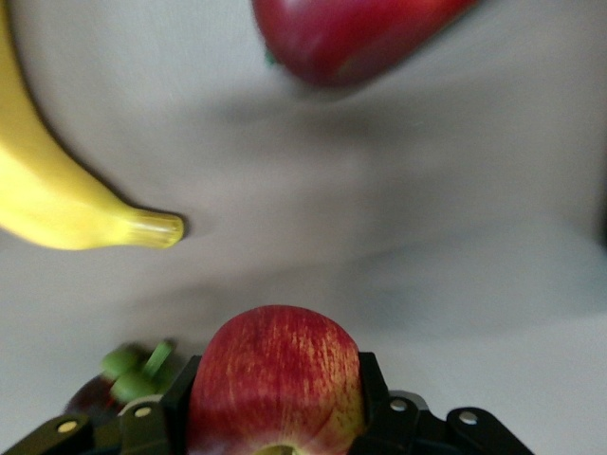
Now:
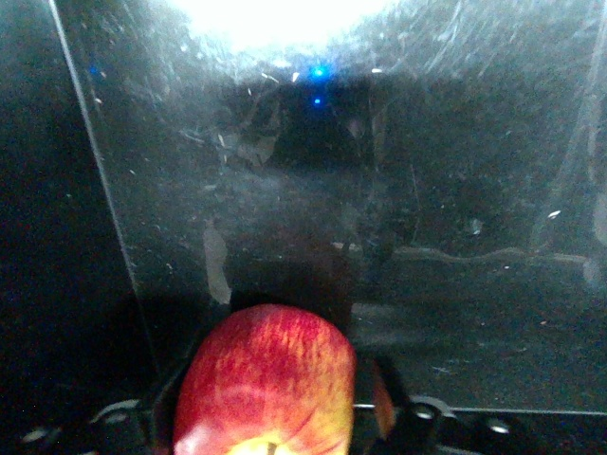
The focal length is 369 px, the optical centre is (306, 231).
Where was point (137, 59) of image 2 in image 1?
out of view
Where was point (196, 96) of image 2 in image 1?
out of view
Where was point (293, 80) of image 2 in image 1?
out of view
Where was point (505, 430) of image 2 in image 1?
on the gripper
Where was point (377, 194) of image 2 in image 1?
out of view
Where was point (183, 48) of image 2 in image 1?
out of view
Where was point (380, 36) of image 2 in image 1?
out of view
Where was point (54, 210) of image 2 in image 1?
out of view
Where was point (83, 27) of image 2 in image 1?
out of view
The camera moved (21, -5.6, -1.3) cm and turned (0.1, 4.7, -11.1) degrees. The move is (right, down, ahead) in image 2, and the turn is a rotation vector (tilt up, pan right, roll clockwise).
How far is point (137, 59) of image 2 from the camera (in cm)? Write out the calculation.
Same point in image 1: out of view, so can't triangulate
Depth by eye ~ 12.8 cm
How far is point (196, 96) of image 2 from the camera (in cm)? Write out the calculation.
Same point in image 1: out of view, so can't triangulate
Depth by eye ~ 13.2 cm
